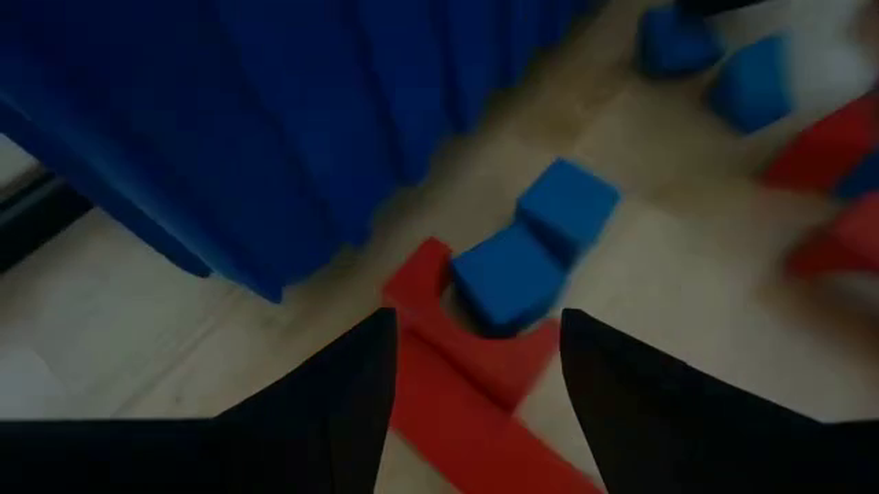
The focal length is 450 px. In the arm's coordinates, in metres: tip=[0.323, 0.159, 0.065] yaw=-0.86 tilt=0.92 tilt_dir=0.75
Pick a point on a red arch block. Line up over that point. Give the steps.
Red arch block: at (447, 350)
Where the gripper would land: (481, 371)
Offset right in the picture ≈ -0.011 m
Offset up in the picture ≈ 0.008 m
Picture right, in the arm's axes = (cos(yaw), sin(yaw)) = (cos(-0.86), sin(-0.86)) = (0.652, -0.758)
Picture up, in the arm's axes = (-sin(yaw), cos(yaw)) = (0.758, 0.652)
Move = offset right · picture right + offset up · picture up = -0.011 · (0.652, -0.758) + 0.008 · (0.758, 0.652) = (-0.001, 0.014) m
New position = tip + move = (0.323, 0.159) + (-0.001, 0.014) = (0.322, 0.173) m
Length of the move = √((-0.001)² + 0.014²) = 0.014 m
Already lined up (within 0.02 m)? 0.014 < 0.02, so yes
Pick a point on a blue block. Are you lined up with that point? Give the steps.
Blue block: at (508, 281)
Where the gripper would land: (481, 371)
Offset right in the picture ≈ 0.011 m
Offset up in the picture ≈ 0.029 m
Picture right, in the arm's axes = (cos(yaw), sin(yaw)) = (cos(-0.86), sin(-0.86)) = (0.652, -0.758)
Picture up, in the arm's axes = (-sin(yaw), cos(yaw)) = (0.758, 0.652)
Move = offset right · picture right + offset up · picture up = 0.011 · (0.652, -0.758) + 0.029 · (0.758, 0.652) = (0.029, 0.011) m
New position = tip + move = (0.323, 0.159) + (0.029, 0.011) = (0.352, 0.170) m
Length of the move = √(0.029² + 0.011²) = 0.031 m
Lined up (within 0.02 m)? 0.031 ≥ 0.02, so no
